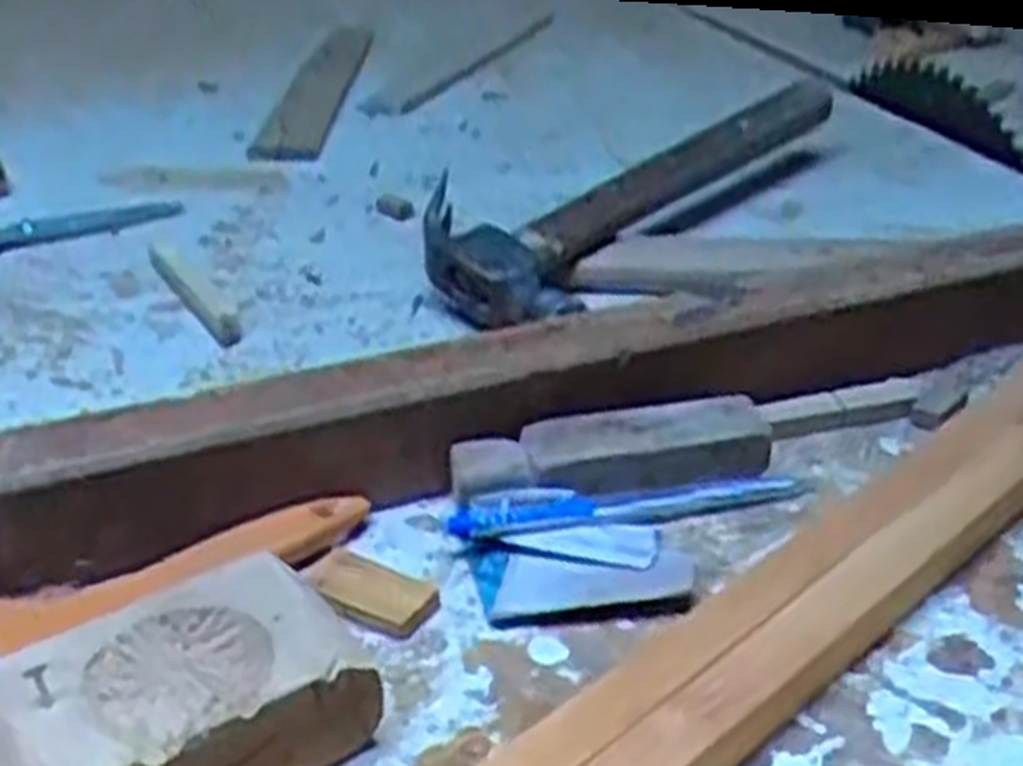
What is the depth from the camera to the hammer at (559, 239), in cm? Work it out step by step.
Edge pixels: (423, 221), (828, 119)
Real size across the view ≈ 22.3 cm
Apparent size = √((828 - 423)² + (221 - 119)²) = 418 px
Focal length ≈ 1250 px
Distance = focal length · real size / apparent size = 1250 · 22.3 / 418 = 66.7 cm
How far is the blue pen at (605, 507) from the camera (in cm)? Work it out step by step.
Edge pixels: (445, 525), (804, 490)
Real size across the view ≈ 12.9 cm
Apparent size = √((804 - 445)² + (525 - 490)²) = 361 px
Distance = focal length · real size / apparent size = 1250 · 12.9 / 361 = 44.7 cm
